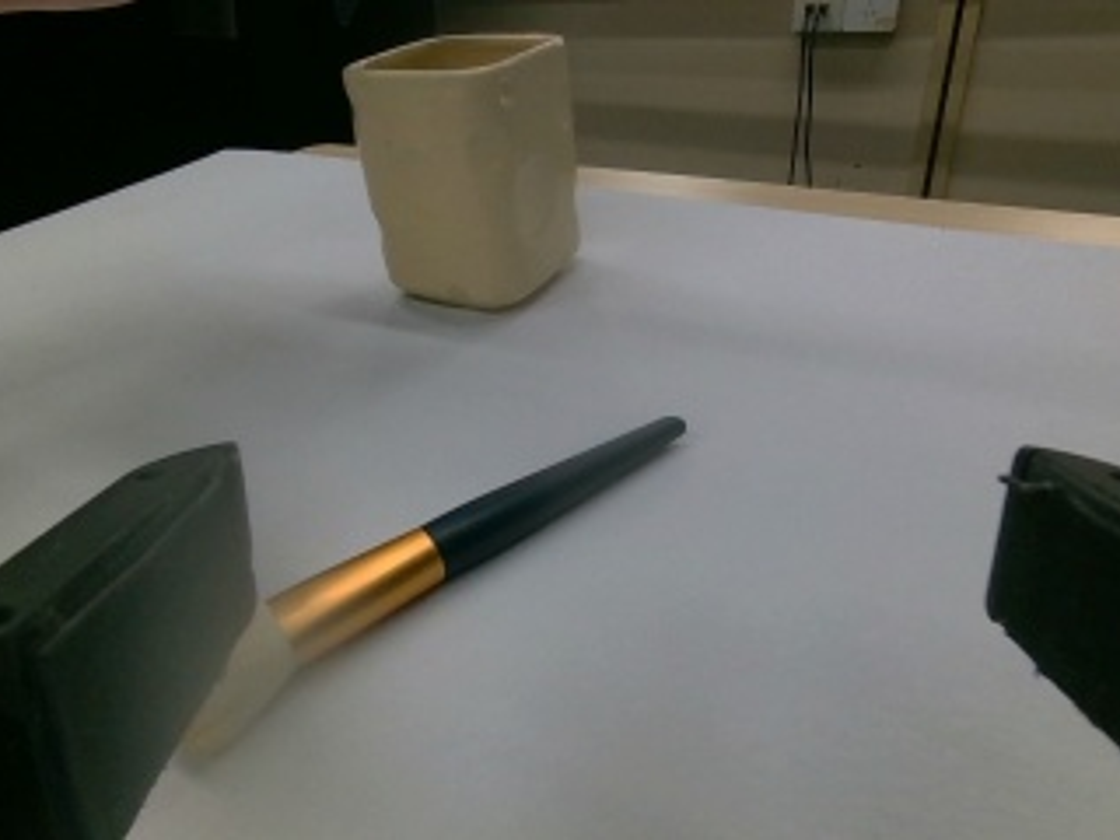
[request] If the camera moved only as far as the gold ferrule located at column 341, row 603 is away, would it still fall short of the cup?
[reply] yes
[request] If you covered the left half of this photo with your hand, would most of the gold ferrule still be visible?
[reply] no
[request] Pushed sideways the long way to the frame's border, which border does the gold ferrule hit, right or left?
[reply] right
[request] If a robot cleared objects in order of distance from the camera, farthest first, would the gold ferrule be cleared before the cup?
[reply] no
